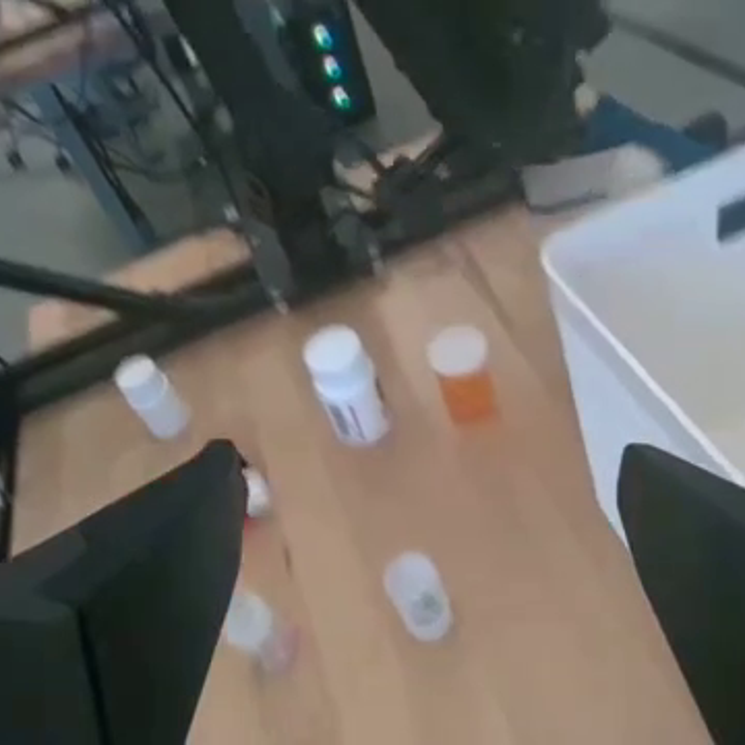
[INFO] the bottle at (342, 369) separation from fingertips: 389 millimetres
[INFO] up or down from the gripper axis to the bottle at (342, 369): down
